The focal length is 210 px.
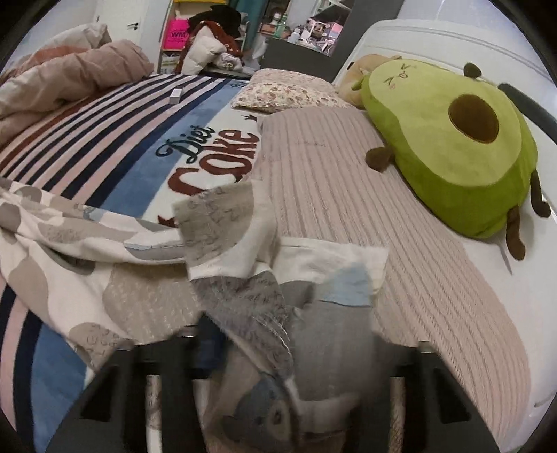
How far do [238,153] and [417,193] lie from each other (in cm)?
28.3

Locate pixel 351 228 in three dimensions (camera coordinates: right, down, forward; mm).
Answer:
(64, -8, 168)

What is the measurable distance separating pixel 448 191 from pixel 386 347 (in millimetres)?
234

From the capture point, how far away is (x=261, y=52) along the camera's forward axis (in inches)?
40.69

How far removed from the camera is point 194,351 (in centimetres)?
7.5

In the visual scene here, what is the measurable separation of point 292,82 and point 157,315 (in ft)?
2.806

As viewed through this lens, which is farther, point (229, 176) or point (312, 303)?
point (229, 176)

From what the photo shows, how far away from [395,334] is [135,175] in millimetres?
337

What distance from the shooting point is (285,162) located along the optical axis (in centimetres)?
23.3

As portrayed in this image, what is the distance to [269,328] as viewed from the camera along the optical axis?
92mm

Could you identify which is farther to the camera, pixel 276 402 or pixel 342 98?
pixel 342 98

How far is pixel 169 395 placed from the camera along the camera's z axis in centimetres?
4.6

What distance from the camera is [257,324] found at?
0.093 metres

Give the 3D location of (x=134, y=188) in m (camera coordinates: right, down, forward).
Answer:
(-0.182, -0.064, 0.233)

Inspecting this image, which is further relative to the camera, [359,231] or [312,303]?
[359,231]

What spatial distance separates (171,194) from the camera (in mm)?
242

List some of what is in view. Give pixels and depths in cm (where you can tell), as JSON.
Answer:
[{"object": "white headboard", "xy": [453, 38]}, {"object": "floral pillow", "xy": [289, 91], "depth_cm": 49.9}, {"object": "green avocado plush", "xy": [453, 139]}, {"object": "pants", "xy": [104, 251], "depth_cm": 14.9}, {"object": "ribbed pink pillow", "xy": [366, 195], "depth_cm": 20.4}]

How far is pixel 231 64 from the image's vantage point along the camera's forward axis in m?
1.214
